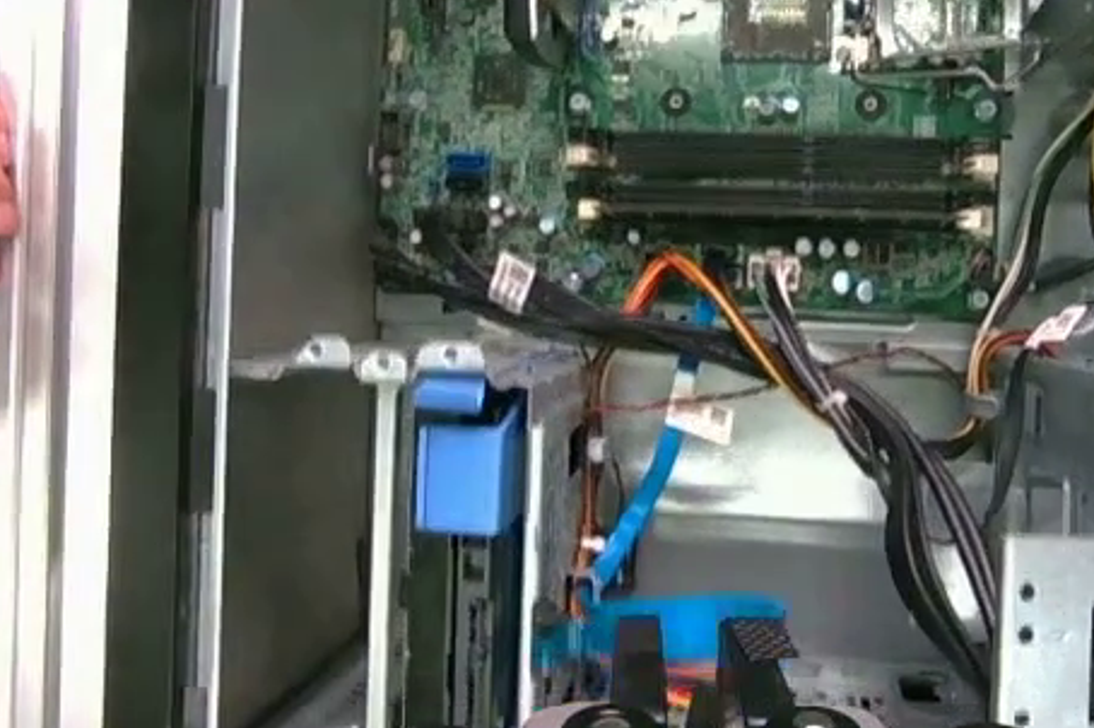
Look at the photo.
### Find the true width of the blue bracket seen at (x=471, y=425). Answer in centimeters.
2.8 centimeters.

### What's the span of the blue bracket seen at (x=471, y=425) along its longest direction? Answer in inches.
1.6 inches.

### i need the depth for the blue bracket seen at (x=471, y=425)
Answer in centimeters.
24.7 centimeters.

